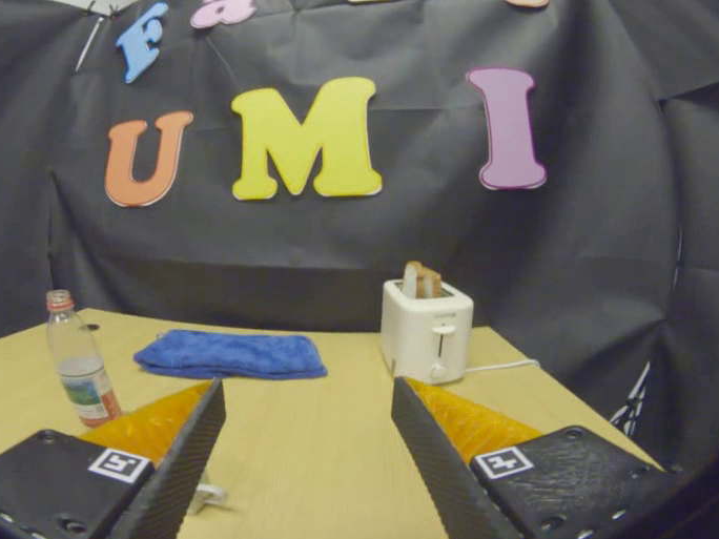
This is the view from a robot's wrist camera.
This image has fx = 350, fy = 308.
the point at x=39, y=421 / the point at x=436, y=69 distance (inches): 42.6
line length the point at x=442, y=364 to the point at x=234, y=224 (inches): 22.7
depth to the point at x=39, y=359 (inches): 18.3
